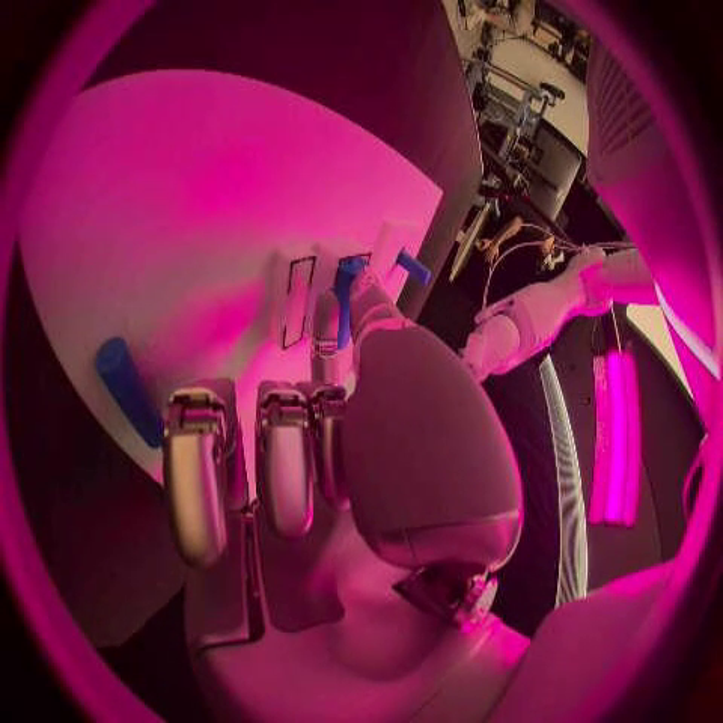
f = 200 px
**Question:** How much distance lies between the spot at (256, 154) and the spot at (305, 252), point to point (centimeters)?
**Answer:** 5.2 centimetres

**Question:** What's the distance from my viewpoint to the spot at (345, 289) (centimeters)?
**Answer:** 12.9 centimetres

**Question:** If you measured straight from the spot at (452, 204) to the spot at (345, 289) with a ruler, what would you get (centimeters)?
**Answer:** 35.8 centimetres

